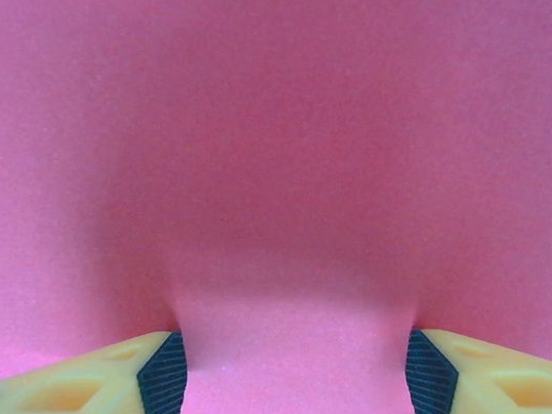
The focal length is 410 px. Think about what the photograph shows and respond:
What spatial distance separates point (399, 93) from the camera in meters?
0.065

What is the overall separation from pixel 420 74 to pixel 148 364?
7.0 centimetres

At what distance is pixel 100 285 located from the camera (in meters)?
0.085

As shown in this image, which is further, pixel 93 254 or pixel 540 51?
pixel 93 254

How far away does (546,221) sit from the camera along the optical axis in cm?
7.4

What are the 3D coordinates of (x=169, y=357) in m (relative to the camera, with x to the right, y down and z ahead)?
(-0.022, 0.032, 0.087)

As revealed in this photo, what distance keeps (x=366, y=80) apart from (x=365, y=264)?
35 millimetres

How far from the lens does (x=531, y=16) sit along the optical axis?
59mm

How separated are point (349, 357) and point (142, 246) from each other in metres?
0.051

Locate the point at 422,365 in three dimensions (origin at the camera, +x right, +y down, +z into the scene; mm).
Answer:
(31, 33, 85)

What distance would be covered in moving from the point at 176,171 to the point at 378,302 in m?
0.048

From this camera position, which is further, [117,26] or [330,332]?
[330,332]

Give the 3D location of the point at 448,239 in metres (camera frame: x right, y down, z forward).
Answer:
(0.033, 0.006, 0.077)

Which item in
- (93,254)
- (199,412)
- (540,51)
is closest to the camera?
(540,51)

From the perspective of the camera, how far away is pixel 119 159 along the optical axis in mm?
72

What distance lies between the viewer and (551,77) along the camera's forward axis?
62 millimetres

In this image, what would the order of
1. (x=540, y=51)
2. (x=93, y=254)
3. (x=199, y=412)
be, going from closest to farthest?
(x=540, y=51) < (x=93, y=254) < (x=199, y=412)

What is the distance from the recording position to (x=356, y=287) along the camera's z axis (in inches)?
3.25

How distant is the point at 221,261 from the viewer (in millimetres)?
81

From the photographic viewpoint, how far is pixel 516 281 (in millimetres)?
80

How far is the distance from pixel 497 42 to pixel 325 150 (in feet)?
0.102

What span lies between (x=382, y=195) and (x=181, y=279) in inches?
1.69
